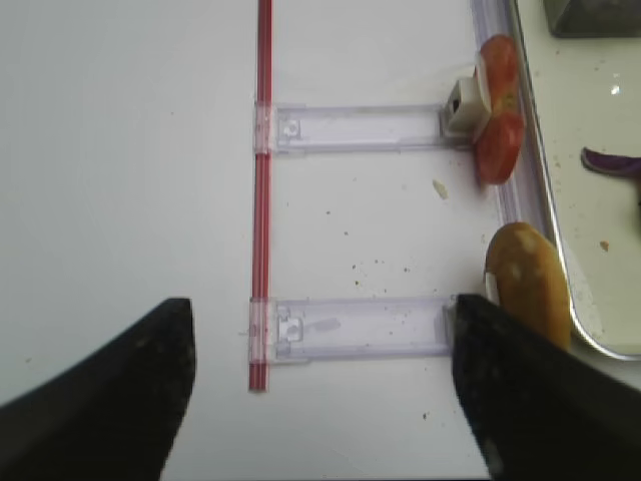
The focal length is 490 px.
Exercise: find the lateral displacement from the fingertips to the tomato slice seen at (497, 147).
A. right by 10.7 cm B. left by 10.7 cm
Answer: A.
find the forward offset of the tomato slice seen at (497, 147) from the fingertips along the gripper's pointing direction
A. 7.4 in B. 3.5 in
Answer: A.
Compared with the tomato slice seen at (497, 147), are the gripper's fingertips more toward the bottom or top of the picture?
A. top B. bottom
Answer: B.
